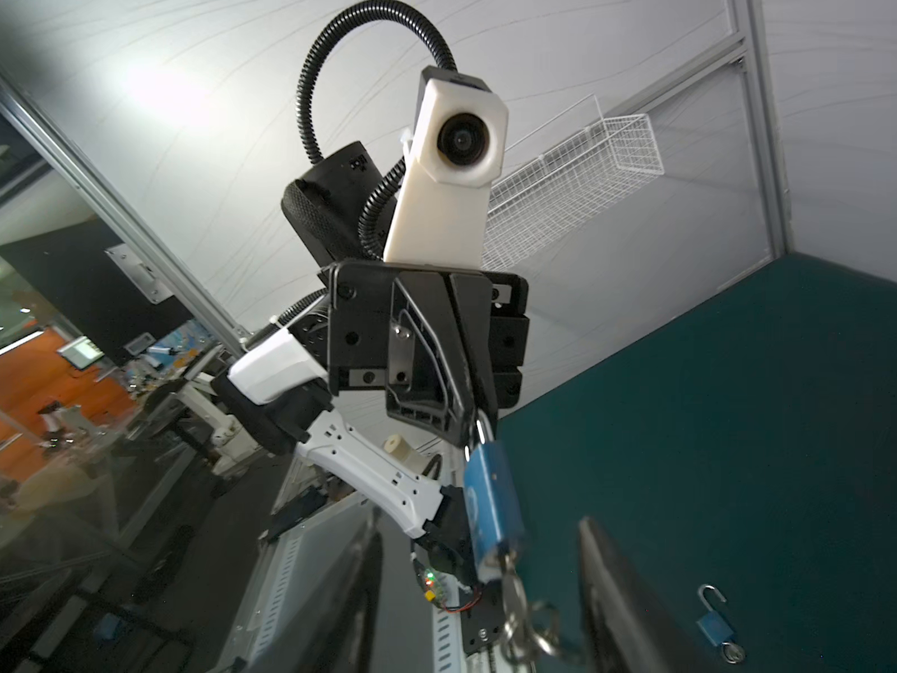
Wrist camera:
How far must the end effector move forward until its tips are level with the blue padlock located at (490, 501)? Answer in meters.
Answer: ~0.005 meters.
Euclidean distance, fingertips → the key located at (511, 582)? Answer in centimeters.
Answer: ~1.2 centimeters.
